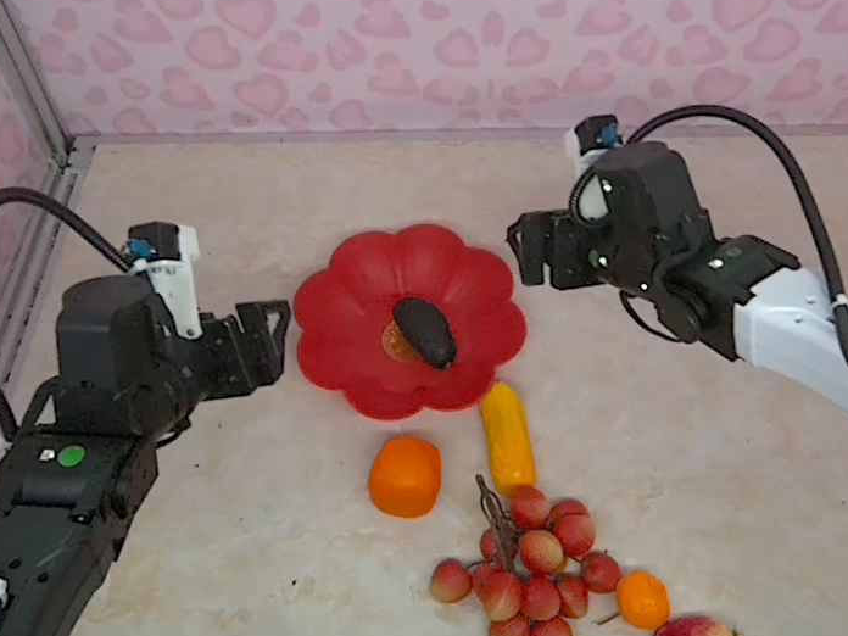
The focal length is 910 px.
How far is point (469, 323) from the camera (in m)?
1.036
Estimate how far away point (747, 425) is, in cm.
97.8
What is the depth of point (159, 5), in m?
1.110
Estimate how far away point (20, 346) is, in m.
1.056
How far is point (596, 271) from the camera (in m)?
0.770
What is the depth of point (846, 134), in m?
1.239
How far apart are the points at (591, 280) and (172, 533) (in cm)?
48.4
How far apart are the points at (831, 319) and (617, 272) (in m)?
0.195
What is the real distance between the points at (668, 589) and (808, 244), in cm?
40.1
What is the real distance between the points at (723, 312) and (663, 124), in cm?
19.8
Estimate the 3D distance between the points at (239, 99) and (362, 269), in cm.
32.5
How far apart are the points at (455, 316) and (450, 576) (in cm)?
29.7
